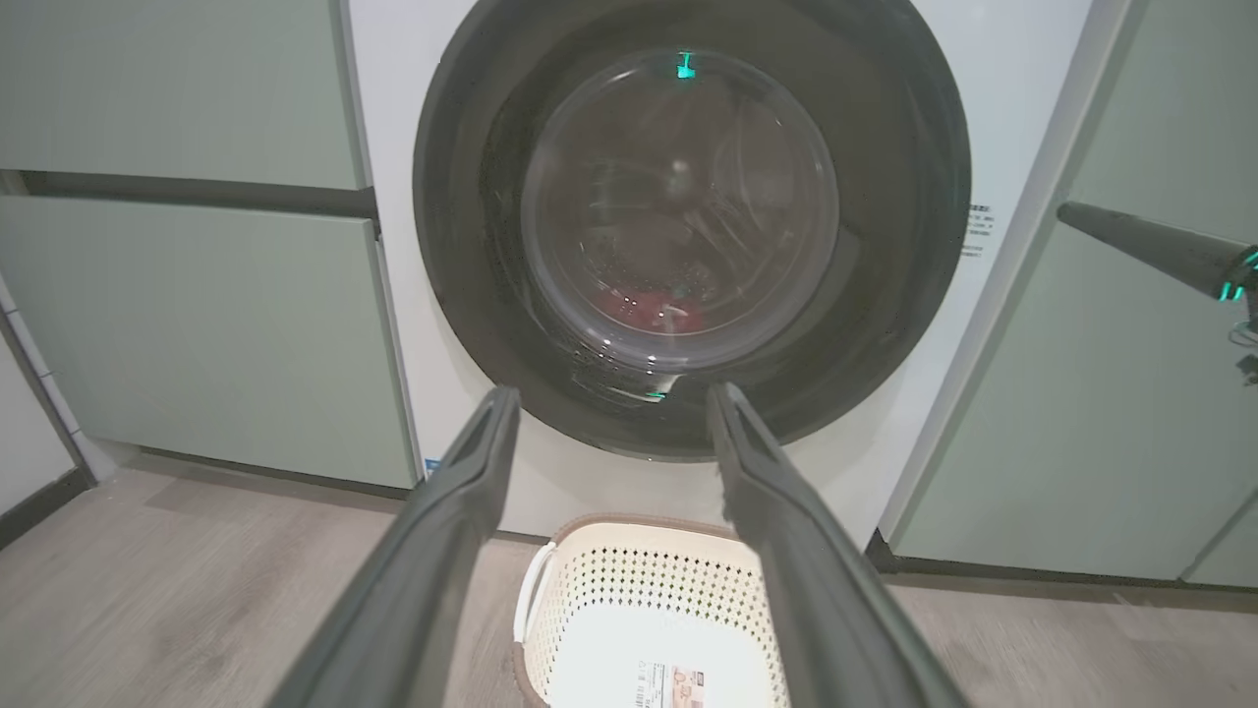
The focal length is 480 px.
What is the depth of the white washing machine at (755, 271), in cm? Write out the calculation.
Real size ≈ 60.2 cm
Edges: (387, 271), (989, 271)
Size in pixels = 989 − 387 = 602 px
Depth = focal length × real size ÷ size in pixels = 480 × 60.2 ÷ 602 = 48.0 cm
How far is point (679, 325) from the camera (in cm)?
53.6
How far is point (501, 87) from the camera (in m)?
0.40
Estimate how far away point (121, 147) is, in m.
0.49
